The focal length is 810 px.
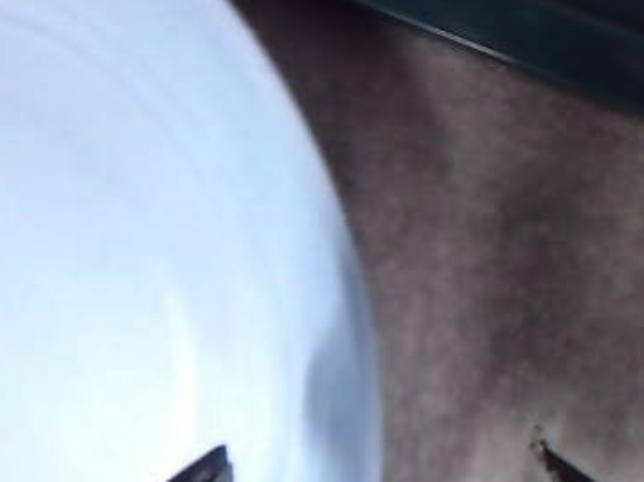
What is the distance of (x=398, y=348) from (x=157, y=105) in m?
0.063

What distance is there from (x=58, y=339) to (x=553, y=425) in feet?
0.321

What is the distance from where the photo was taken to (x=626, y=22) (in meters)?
0.124

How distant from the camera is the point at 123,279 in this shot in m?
0.160

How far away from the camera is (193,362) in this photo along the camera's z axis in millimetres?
156

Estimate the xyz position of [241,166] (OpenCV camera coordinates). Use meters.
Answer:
(-0.014, -0.013, 0.149)

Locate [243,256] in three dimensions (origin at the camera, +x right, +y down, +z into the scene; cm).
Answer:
(-1.4, 0.3, 15.1)

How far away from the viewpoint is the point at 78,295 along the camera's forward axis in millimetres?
163

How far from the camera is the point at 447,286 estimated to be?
0.458ft

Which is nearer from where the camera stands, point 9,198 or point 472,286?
point 472,286

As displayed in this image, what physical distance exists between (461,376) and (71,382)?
0.261 ft

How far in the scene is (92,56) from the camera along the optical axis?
15.8 cm

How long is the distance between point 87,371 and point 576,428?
0.313ft

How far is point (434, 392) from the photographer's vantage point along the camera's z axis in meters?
0.142

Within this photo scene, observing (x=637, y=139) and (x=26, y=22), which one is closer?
(x=637, y=139)

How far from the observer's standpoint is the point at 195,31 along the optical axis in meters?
0.149

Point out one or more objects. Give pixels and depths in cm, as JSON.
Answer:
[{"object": "plate", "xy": [26, 241], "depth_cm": 16.6}]

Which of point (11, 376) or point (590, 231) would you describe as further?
point (11, 376)
